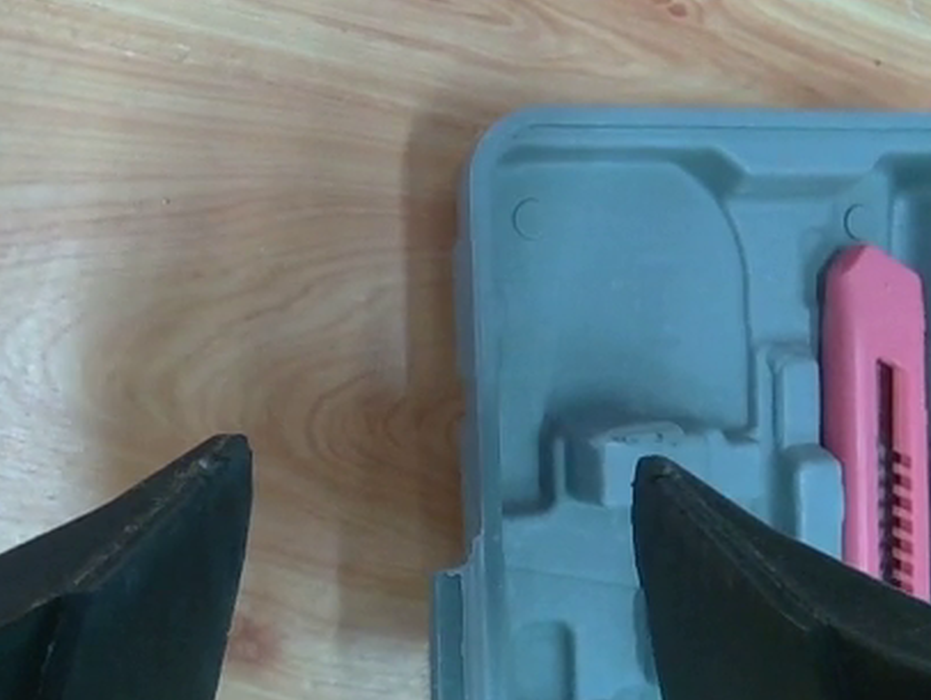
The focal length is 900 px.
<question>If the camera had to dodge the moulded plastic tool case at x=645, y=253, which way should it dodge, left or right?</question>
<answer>Left.</answer>
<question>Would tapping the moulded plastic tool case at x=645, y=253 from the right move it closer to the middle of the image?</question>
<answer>Yes.</answer>
